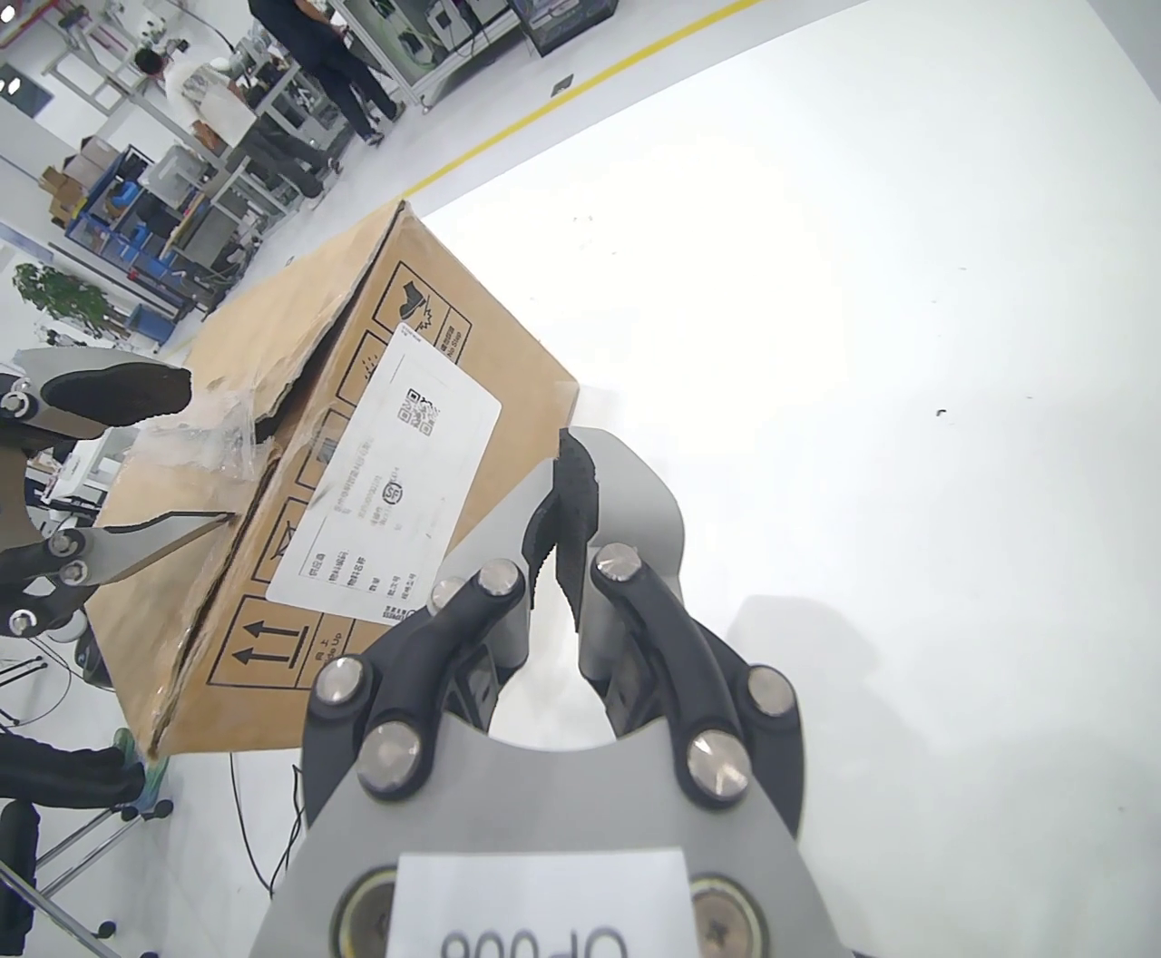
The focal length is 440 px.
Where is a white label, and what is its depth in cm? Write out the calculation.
Location: (365, 553)
Opposite edges: (336, 614), (457, 368)
Size in the image = sqrt((457 - 336)**2 + (614 - 368)**2) = 274 px
Physical size ~ 12.6 cm
Distance = focal length * physical size / size in the image = 440 * 12.6 / 274 = 20.2 cm
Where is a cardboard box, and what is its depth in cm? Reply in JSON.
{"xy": [211, 667], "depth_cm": 14.7}
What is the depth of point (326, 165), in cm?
393.9
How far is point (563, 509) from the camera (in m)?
0.113
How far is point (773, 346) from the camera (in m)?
0.245
